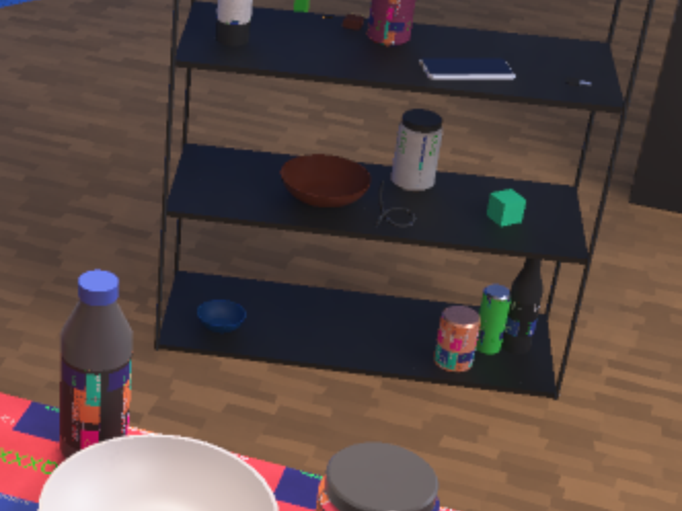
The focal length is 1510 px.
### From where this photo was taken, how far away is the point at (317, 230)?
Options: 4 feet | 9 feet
9 feet

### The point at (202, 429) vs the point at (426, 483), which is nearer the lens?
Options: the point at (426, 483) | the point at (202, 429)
the point at (426, 483)

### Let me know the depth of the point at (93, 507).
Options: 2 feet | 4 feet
4 feet

